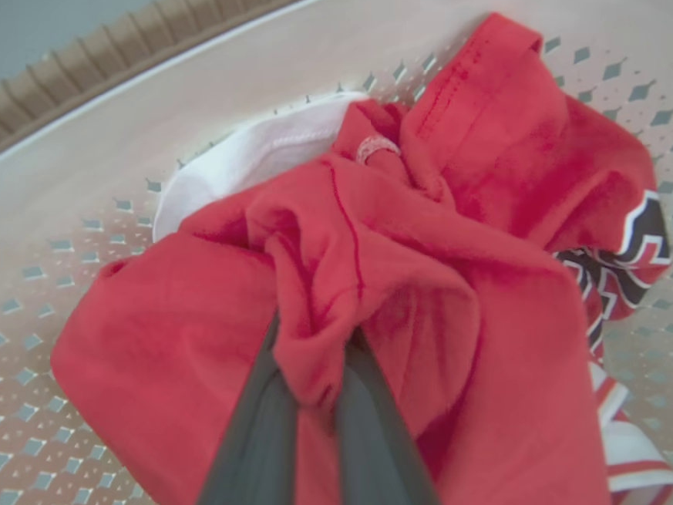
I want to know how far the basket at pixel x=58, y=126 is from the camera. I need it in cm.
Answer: The camera is 8.7cm from the basket at pixel x=58, y=126.
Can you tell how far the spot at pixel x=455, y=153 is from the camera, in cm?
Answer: I'd estimate 13.1cm.
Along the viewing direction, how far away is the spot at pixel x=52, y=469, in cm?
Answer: Its depth is about 13.0cm.
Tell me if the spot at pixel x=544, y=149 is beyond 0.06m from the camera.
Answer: yep
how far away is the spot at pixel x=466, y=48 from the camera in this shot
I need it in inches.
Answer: Around 4.8in.
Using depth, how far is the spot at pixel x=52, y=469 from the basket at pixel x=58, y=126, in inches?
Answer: About 4.8in, straight-line.
